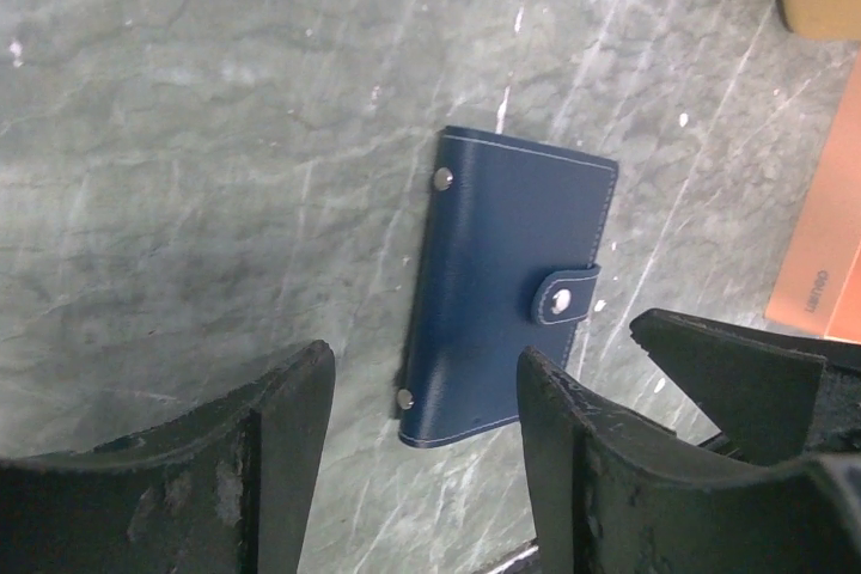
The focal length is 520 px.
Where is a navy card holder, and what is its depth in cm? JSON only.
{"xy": [521, 191], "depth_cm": 16.4}
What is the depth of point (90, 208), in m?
0.108
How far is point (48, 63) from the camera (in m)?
0.096
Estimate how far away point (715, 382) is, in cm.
16.2
